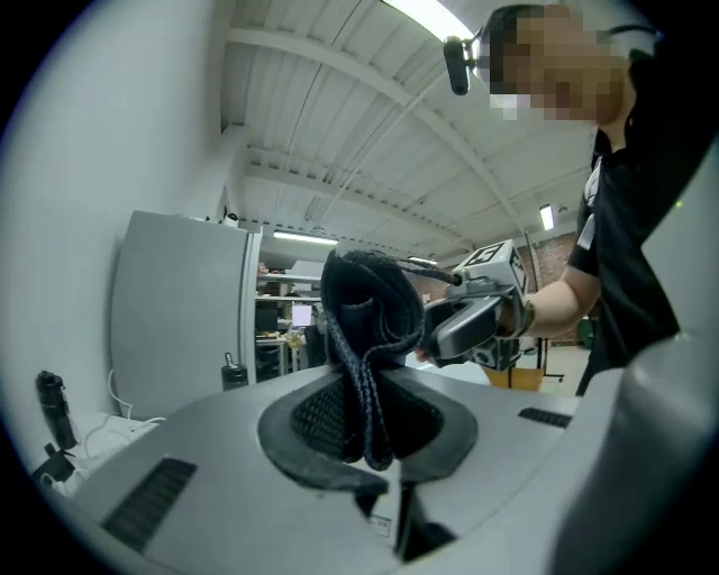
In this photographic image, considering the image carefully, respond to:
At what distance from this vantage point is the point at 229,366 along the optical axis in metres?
0.36

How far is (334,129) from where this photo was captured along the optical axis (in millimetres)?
1384

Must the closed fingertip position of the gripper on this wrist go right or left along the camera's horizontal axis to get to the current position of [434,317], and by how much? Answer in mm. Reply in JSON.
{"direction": "right", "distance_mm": 87}

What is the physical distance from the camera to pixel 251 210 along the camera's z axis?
2.62m

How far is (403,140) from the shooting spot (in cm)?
152.4

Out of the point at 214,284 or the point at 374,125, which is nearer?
the point at 214,284

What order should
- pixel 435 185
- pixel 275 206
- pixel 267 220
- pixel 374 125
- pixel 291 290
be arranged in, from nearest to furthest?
1. pixel 374 125
2. pixel 435 185
3. pixel 275 206
4. pixel 267 220
5. pixel 291 290

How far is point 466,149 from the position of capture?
4.622ft

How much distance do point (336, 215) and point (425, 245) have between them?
268.2cm

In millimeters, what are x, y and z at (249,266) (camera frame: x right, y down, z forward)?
(-437, -57, 606)

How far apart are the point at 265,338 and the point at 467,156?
11.891 feet

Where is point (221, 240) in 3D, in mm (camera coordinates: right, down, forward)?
(-534, -155, 543)

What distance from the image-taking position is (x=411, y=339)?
10.2cm

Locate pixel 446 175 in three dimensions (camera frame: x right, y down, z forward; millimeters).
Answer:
(1196, -1460, 1987)

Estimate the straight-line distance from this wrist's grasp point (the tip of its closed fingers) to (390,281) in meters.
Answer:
0.06

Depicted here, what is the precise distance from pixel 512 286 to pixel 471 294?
0.05 m

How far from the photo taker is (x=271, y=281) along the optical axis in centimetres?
334.0

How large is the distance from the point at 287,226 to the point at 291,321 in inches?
76.60

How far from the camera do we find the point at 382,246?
14.784ft

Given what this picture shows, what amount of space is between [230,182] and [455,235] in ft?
14.39

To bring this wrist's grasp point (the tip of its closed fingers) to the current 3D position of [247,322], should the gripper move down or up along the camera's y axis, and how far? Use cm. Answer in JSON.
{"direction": "down", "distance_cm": 10.7}

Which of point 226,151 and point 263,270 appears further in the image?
point 263,270

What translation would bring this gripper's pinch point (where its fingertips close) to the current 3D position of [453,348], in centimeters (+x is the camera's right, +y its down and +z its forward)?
(6.9, 0.3, 1.5)

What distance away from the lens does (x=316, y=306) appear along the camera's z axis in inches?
65.57

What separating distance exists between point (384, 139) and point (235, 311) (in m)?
2.06

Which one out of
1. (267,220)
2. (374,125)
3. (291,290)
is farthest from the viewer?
(291,290)

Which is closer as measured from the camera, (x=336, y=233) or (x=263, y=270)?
(x=263, y=270)
